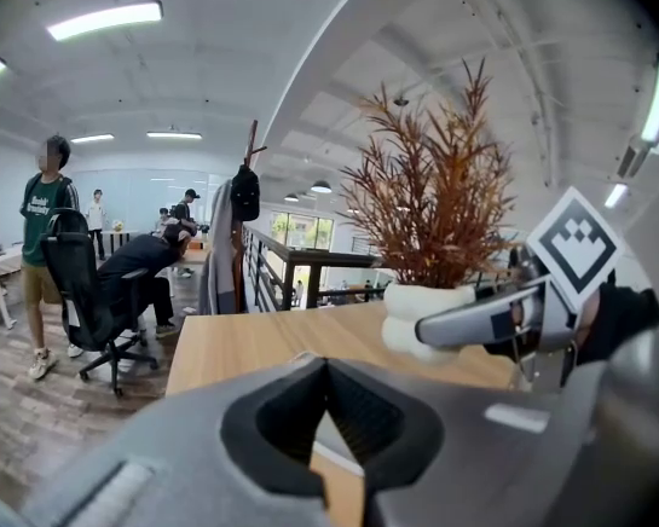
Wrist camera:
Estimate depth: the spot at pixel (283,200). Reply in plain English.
Along the camera's viewing axis, the spot at pixel (283,200) is 6.24 metres out.
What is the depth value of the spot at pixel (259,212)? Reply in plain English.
From the lens, the spot at pixel (259,212) is about 0.95 metres away.
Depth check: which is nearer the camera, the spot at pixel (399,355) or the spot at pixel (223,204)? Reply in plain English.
Of the spot at pixel (223,204) and the spot at pixel (399,355), the one nearer the lens is the spot at pixel (399,355).
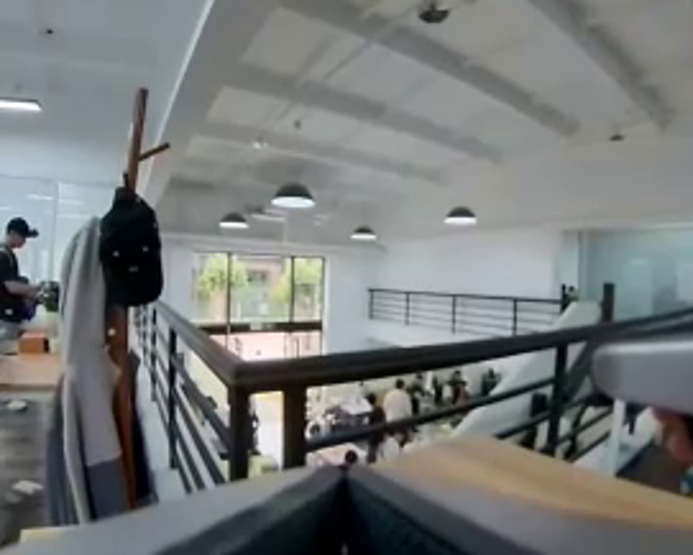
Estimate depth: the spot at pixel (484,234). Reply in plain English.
Along the camera's viewing axis, the spot at pixel (484,234) is 6.65 metres out.
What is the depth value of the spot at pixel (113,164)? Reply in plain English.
From the lens, the spot at pixel (113,164) is about 4.35 metres away.
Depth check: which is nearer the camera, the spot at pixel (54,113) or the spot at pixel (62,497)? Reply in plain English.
Of the spot at pixel (62,497) and the spot at pixel (54,113), the one nearer the lens is the spot at pixel (62,497).
